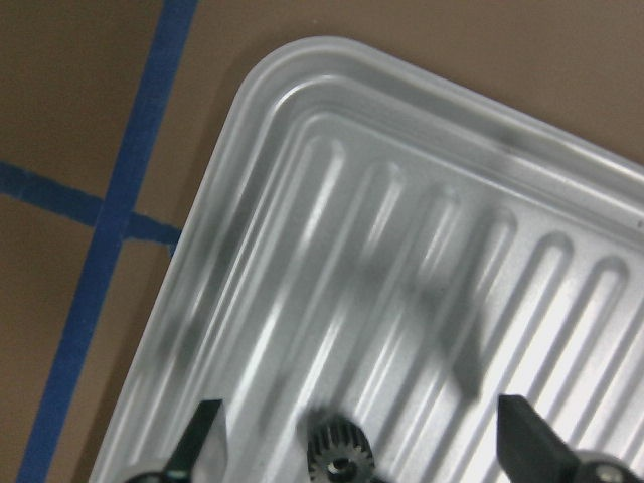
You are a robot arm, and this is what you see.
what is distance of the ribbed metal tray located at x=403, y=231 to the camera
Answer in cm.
15.2
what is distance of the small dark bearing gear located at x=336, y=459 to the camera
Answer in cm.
15.0
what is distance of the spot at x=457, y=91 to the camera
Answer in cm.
14.3
